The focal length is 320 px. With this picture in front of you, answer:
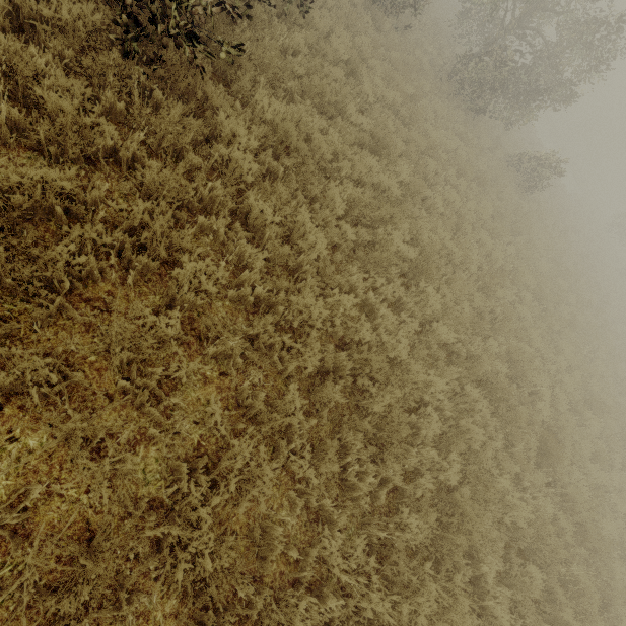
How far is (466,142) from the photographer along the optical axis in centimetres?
1382

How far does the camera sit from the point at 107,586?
260 cm

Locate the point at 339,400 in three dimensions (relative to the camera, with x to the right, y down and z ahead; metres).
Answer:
(0.36, 1.19, 4.39)

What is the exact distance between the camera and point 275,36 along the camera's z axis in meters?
6.99

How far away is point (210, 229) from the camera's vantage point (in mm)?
4390

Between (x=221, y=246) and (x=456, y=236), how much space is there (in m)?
6.96

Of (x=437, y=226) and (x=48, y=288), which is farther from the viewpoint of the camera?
(x=437, y=226)

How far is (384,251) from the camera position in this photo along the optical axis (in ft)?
20.3

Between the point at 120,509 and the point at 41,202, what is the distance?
116 inches

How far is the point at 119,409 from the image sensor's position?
310 centimetres

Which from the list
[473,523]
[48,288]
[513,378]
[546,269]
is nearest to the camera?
[48,288]

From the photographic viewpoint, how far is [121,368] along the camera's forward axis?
3.24 metres

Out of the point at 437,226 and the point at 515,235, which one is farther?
the point at 515,235

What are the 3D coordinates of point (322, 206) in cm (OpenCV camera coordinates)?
(17, -195, 597)

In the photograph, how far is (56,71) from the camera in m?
3.43

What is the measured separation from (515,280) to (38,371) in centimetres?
1240

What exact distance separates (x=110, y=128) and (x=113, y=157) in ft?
1.32

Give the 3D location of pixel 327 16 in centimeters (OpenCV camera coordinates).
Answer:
(43, -865, 955)

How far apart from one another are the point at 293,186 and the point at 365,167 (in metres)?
2.41

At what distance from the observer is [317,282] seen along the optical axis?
5.12m

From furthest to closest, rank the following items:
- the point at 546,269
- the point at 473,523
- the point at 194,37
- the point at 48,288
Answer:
the point at 546,269 → the point at 473,523 → the point at 194,37 → the point at 48,288

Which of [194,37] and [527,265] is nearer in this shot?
[194,37]

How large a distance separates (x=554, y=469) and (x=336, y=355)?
6.60 meters
